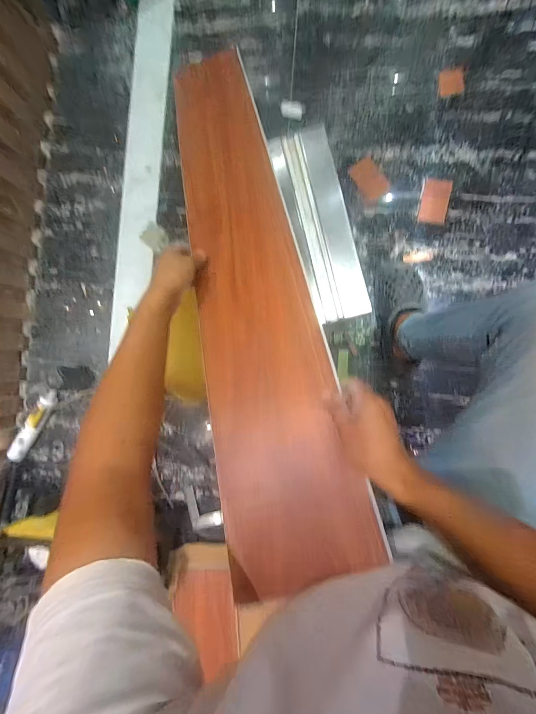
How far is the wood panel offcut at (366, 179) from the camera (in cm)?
86.5
